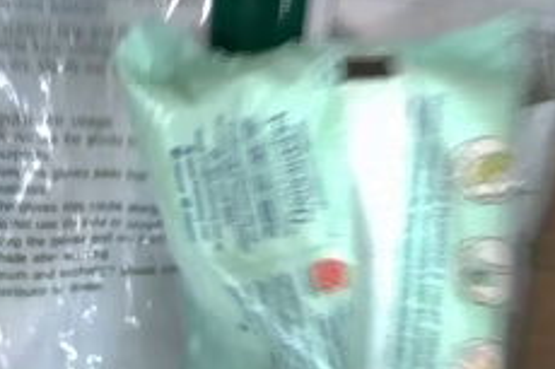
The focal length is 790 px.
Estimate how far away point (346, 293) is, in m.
0.137
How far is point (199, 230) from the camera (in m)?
0.137
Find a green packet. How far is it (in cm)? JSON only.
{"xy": [326, 148], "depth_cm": 13.6}
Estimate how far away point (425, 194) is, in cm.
14.0
